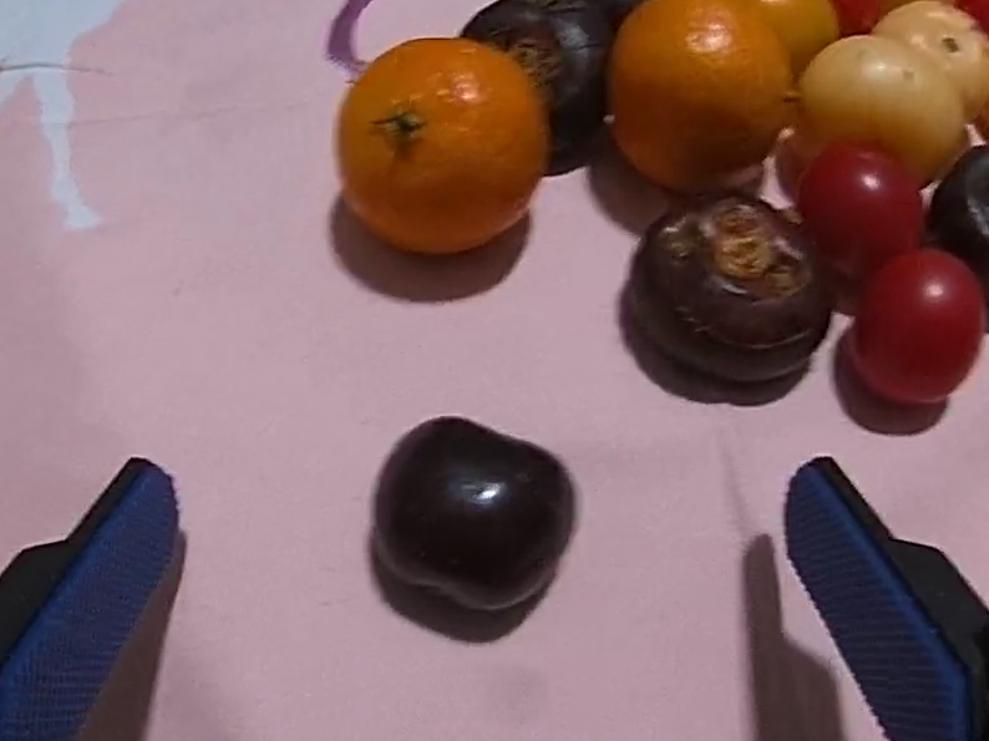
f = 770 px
1. Between the dark purple fruit at (x=472, y=507) and the orange fruit at (x=444, y=136), which is tinier in actual size?
A) the orange fruit
B) the dark purple fruit
B
2. Say whether the dark purple fruit at (x=472, y=507) appears up or down from the orange fruit at (x=444, y=136) in the image.
A) up
B) down
B
